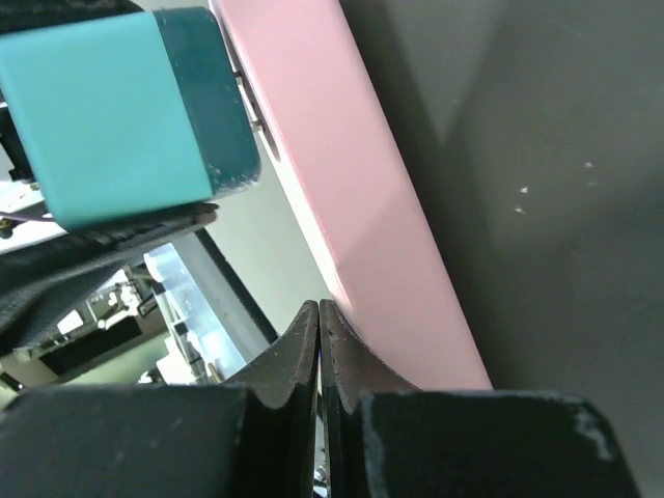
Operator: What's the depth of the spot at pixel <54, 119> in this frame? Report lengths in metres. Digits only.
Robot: 0.08
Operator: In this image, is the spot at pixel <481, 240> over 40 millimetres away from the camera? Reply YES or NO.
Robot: YES
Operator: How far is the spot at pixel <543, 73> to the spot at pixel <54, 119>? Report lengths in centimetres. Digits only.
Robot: 10
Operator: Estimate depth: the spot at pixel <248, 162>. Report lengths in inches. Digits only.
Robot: 4
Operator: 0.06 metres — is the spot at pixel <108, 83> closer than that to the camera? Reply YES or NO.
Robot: NO
